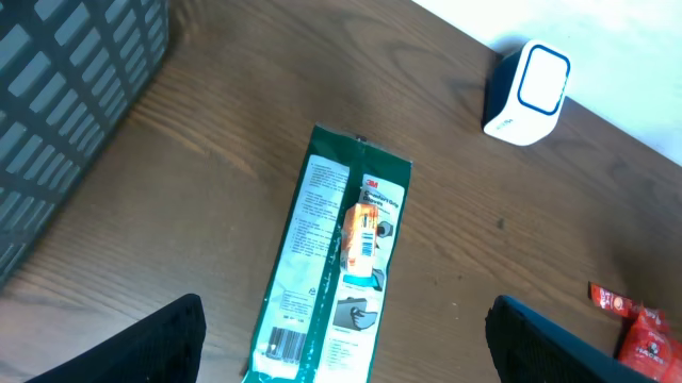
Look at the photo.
To push the grey slatted plastic basket at pixel (83, 46) off the nearer of the photo's left and right edges, which side of it do I poke, right or left? right
Suppose the image is cut in two down the middle and only the left piece is saved. Is the part of the grey slatted plastic basket at pixel (83, 46) in the saved piece? yes
